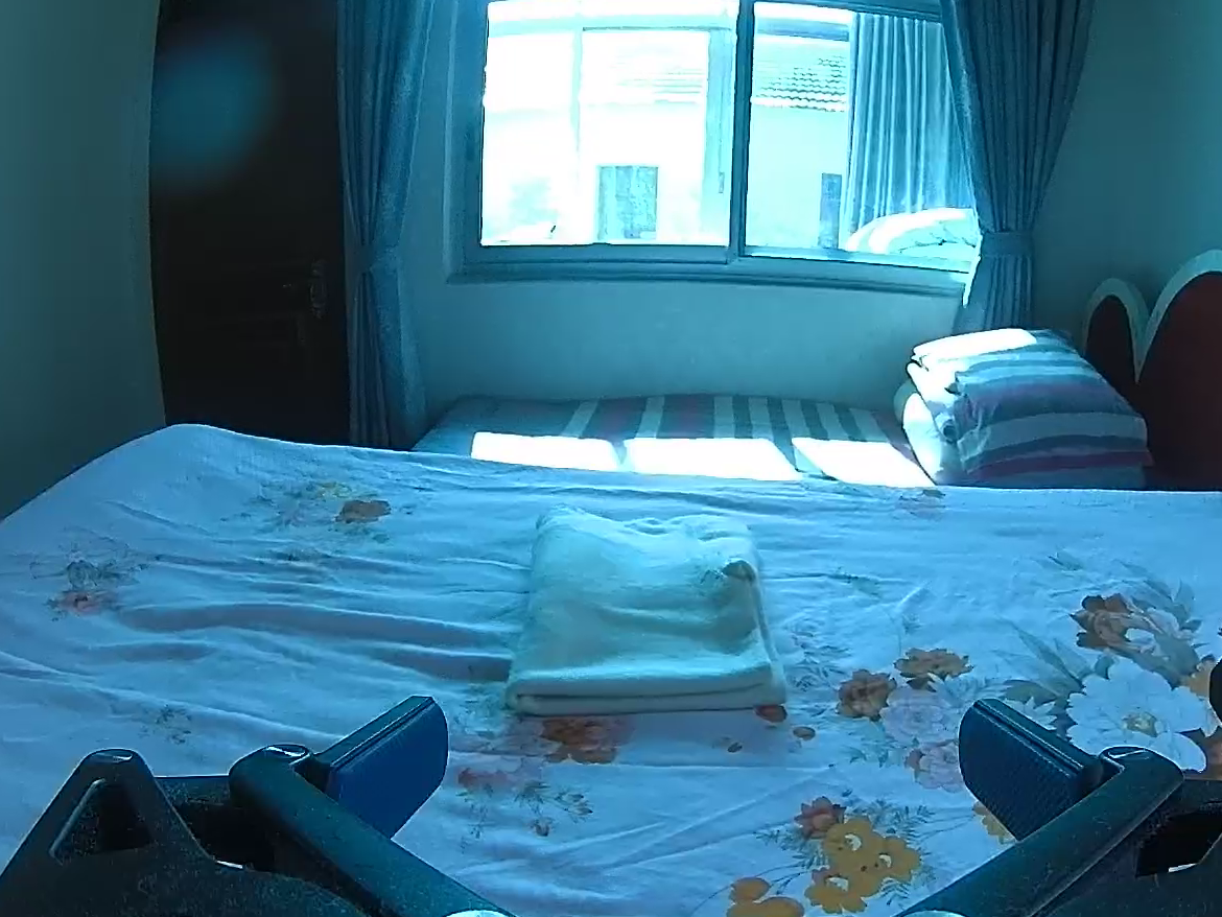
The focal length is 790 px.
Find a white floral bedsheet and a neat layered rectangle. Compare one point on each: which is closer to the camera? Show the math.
White floral bedsheet: pixel (1020, 590), depth ≈ 69.7 cm
Neat layered rectangle: pixel (644, 616), depth ≈ 57.6 cm
Compare the depths: 57.6 < 69.7
Closer to the camera: neat layered rectangle
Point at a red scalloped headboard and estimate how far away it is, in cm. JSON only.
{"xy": [1219, 381], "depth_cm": 155.1}
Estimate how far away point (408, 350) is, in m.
2.260
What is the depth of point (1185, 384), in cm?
169.8
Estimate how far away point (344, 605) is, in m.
0.624
